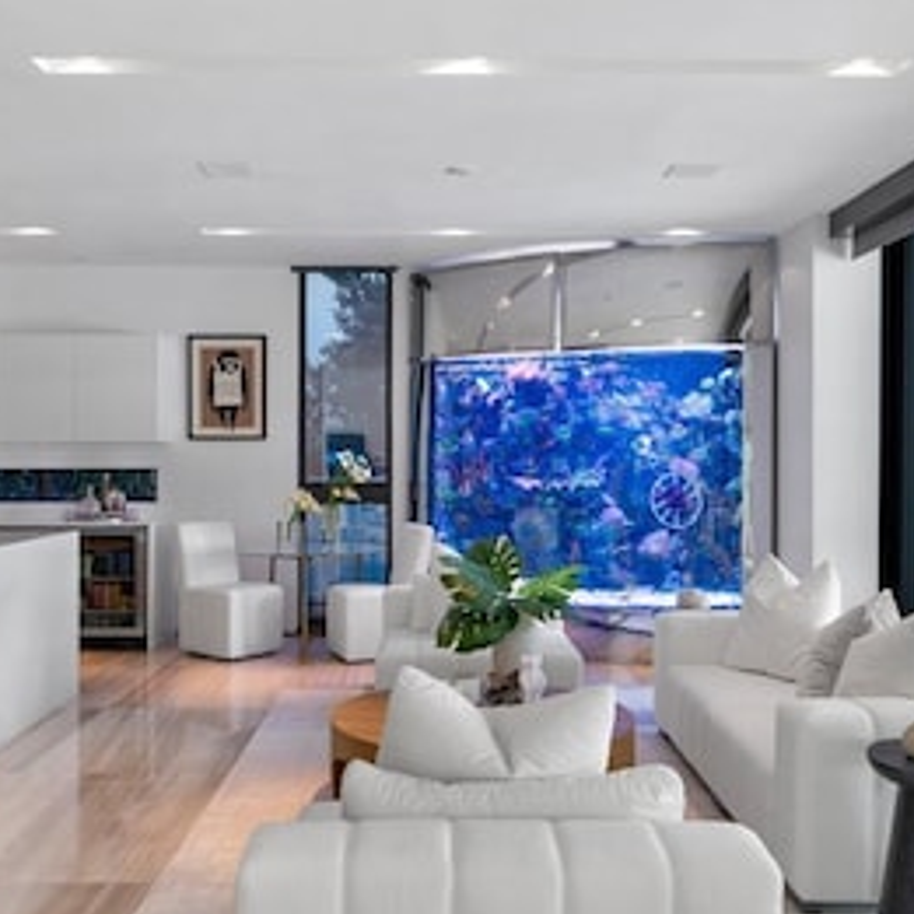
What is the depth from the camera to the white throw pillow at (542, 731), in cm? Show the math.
Opposite edges: (491, 729), (617, 700)
Physical size across the line of sight ≈ 25.3 cm
Size in pixels = √((617 − 491)² + (729 − 700)²) = 129 px
Focal length ≈ 1230 px
Depth = focal length × physical size ÷ size in pixels = 1230 × 25.3 ÷ 129 = 241.2 cm
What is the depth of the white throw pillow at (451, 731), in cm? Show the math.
Opposite edges: (375, 761), (507, 761)
Physical size across the line of sight ≈ 26.0 cm
Size in pixels = 507 − 375 = 132 px
Depth = focal length × physical size ÷ size in pixels = 1230 × 26.0 ÷ 132 = 242.3 cm
